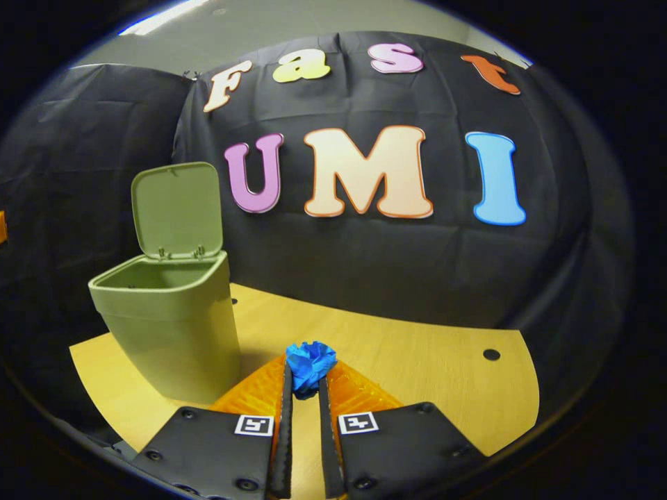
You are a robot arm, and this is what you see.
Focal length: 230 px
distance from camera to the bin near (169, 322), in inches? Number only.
8.3
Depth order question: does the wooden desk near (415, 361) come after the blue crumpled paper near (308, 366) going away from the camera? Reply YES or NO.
YES
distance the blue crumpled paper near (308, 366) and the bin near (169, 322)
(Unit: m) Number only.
0.222
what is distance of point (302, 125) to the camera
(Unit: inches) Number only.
26.1
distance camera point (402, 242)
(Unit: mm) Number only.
652
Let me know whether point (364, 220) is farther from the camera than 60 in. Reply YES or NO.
NO
